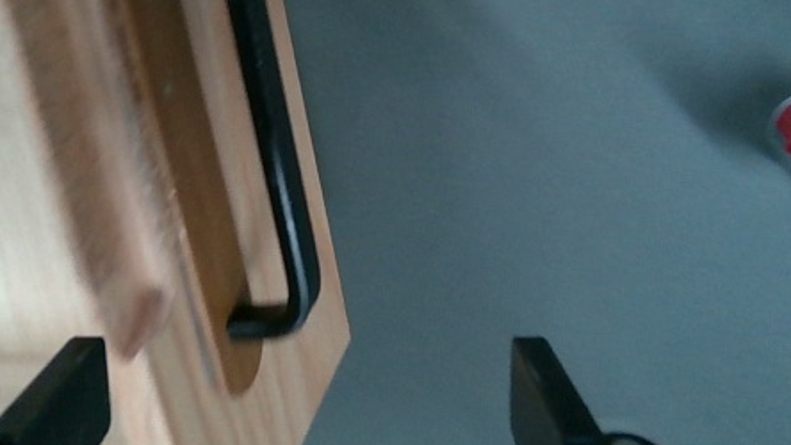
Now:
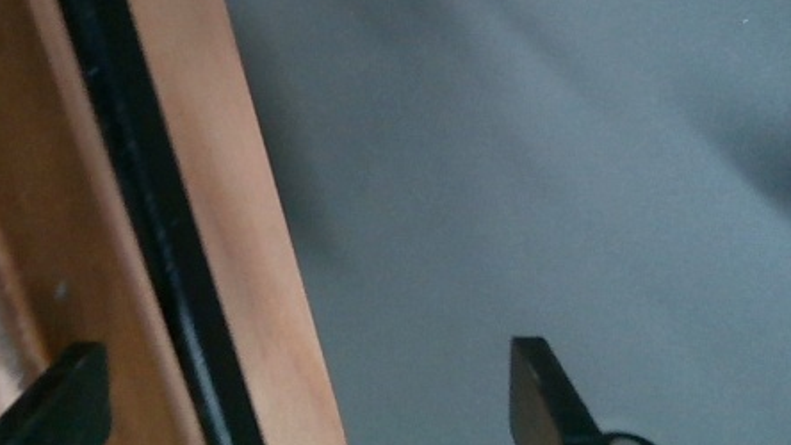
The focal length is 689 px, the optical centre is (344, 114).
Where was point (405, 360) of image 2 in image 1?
[385, 279]
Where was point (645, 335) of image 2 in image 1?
[596, 251]
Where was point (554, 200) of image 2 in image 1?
[523, 129]
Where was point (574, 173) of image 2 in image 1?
[540, 105]
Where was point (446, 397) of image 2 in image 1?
[420, 313]
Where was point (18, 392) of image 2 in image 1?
[144, 145]
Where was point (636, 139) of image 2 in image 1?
[594, 75]
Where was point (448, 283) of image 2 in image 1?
[426, 206]
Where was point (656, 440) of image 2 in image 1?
[602, 347]
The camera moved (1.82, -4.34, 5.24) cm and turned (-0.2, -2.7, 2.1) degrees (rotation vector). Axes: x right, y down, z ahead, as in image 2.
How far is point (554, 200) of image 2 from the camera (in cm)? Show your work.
Match in image 1: (523, 129)
Lens distortion: small
Without the rotation = (523, 129) rotated by (0.2, 2.7, -2.1) degrees = (558, 120)
Parallax in y = 120 - 200 = -80 px
Pixels from centre = 120 - 114 = 6 px
Depth = (focal length * move down - pixels from centre * move ahead) / parallax = (689 * (-4.34) - 6 * 5.24) / (-80) = (-2990.26 - 31.44) / (-80) = -3021.7 / (-80) = 37.8 cm
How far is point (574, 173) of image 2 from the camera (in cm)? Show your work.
Match in image 1: (540, 105)
Lens distortion: small
Without the rotation = (540, 105) rotated by (0.2, 2.7, -2.1) degrees = (575, 95)
Parallax in y = 95 - 173 = -78 px
Pixels from centre = 95 - 114 = -19 px
Depth = (focal length * move down - pixels from centre * move ahead) / parallax = (689 * (-4.34) - (-19) * 5.24) / (-78) = (-2990.26 - (-99.56)) / (-78) = -2890.7 / (-78) = 37.1 cm
